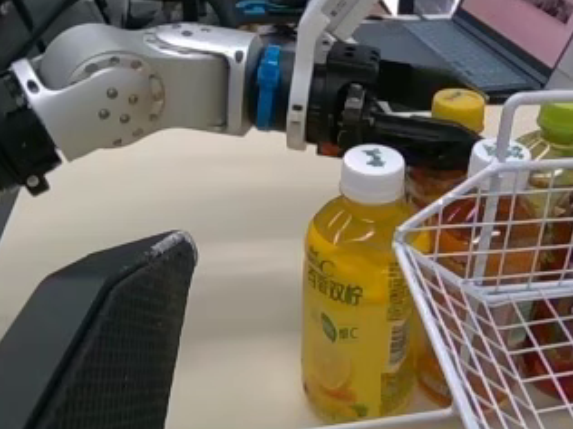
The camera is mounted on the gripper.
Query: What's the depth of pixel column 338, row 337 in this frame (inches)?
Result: 13.9
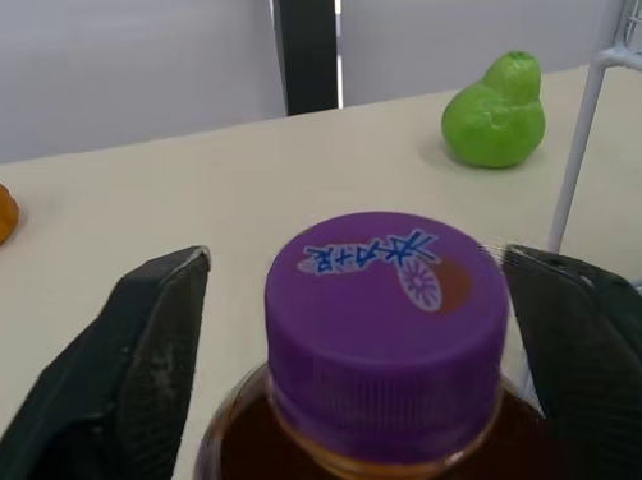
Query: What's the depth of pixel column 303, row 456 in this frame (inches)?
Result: 2.6
